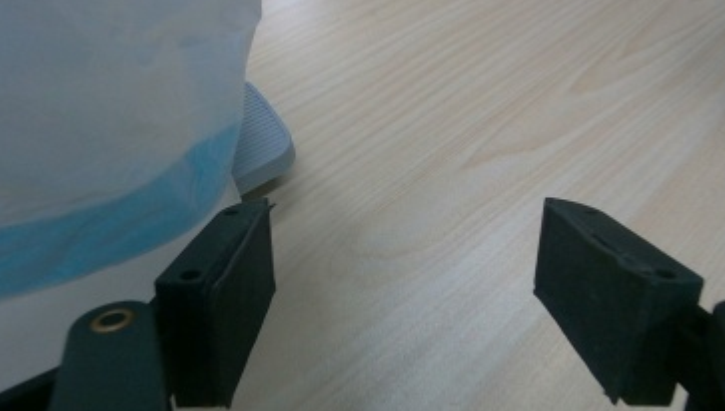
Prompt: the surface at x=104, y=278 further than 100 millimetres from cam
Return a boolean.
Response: True

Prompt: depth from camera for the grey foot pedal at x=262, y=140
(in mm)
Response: Close to 199 millimetres.

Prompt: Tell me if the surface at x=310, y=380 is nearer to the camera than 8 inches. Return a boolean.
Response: True

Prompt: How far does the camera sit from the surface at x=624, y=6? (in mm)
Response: About 304 millimetres from the camera.

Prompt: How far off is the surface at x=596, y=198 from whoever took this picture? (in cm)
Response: It's about 19.4 centimetres away.

